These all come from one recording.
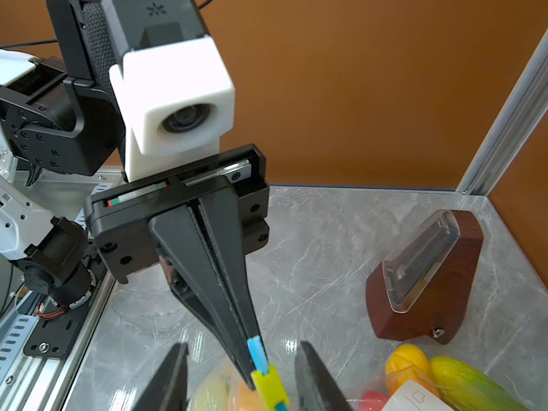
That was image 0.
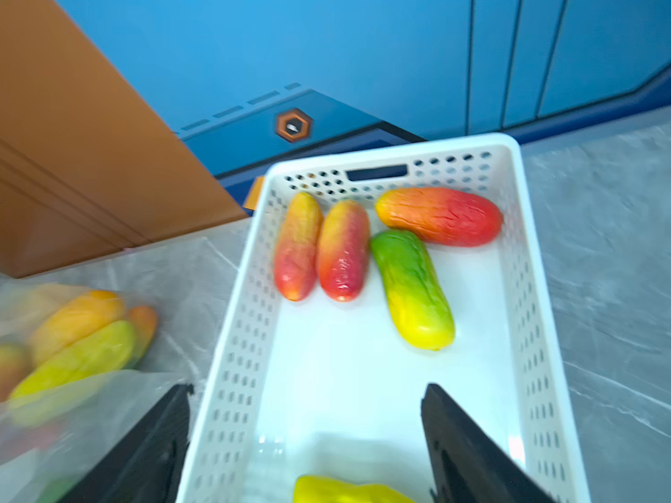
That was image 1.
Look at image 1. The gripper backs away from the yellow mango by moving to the right.
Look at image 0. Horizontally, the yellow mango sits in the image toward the right.
